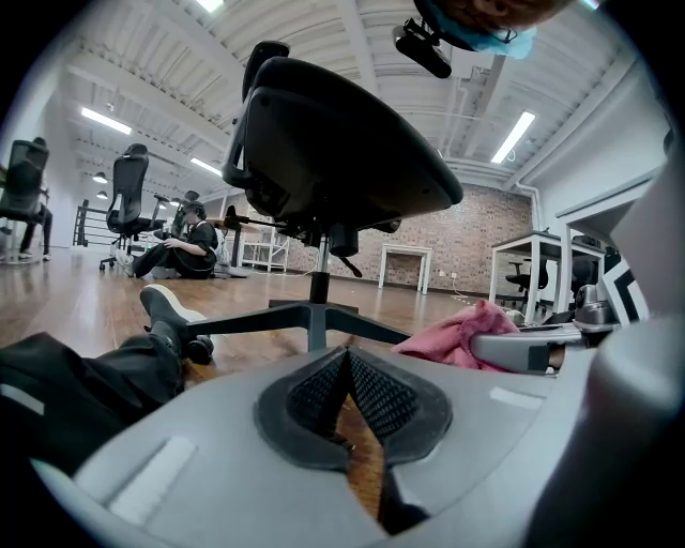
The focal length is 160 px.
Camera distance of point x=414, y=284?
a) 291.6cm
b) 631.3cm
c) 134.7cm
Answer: a
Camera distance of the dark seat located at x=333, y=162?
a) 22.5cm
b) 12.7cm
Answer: a
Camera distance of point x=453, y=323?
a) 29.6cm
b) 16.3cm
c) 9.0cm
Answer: b
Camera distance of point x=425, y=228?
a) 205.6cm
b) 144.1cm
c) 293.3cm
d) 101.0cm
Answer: c
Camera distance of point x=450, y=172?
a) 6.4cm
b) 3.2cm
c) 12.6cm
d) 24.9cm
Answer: d
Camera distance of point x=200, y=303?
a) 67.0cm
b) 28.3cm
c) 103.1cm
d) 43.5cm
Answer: a
